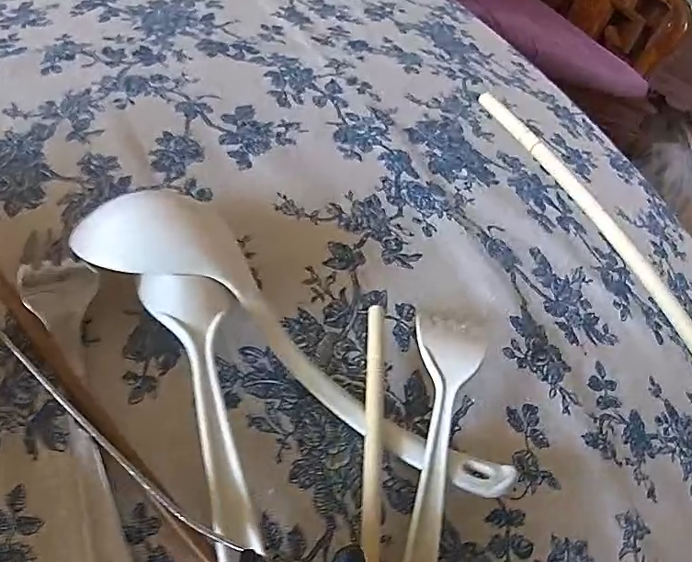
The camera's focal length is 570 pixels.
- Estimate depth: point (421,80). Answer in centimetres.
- 37.3 centimetres
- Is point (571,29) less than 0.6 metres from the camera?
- no
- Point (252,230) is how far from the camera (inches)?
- 8.8 inches
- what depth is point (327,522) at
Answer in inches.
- 5.9 inches
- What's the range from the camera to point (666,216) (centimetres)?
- 37.4 centimetres
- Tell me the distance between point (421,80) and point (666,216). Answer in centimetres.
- 20.1 centimetres
